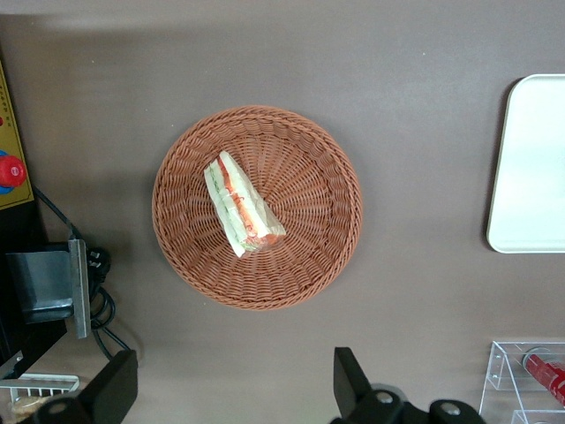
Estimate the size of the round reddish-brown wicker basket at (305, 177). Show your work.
Real size ≈ 28.8 cm
Edge pixels: (153, 208), (361, 208)
Size in the image = 361 - 153 = 208 px
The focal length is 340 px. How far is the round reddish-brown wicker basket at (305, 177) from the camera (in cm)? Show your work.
Depth = focal length · real size / size in the image = 340 · 28.8 / 208 = 47.1 cm
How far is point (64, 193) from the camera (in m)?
0.525
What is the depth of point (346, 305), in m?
0.574
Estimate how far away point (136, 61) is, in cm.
47.7
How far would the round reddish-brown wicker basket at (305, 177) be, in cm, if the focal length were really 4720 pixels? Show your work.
Depth = focal length · real size / size in the image = 4720 · 28.8 / 208 = 653.5 cm
